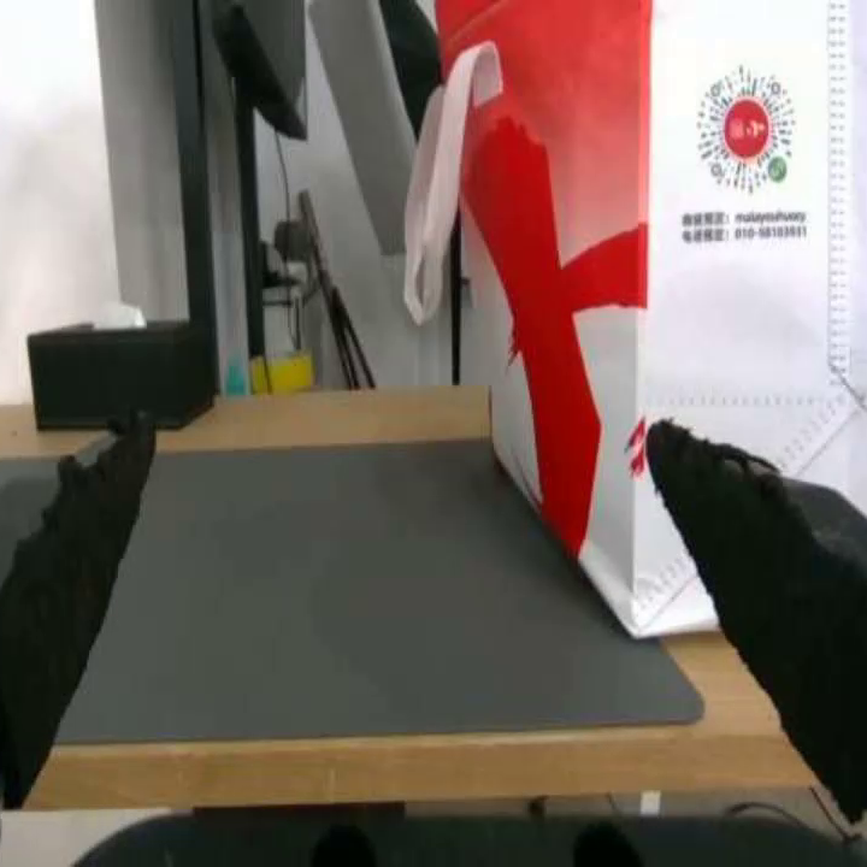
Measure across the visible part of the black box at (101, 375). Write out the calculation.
Physical size ≈ 22.2 cm
Edges: (32, 376), (213, 375)
Apparent size = √((213 - 32)² + (376 - 375)²) = 181 px
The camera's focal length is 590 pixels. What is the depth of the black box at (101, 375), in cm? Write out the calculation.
Depth = focal length · physical size / apparent size = 590 · 22.2 / 181 = 72.4 cm
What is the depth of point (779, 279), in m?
0.277
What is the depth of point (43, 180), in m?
0.853
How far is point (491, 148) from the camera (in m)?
0.352
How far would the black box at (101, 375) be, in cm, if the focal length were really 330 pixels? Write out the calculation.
Depth = focal length · physical size / apparent size = 330 · 22.2 / 181 = 40.5 cm
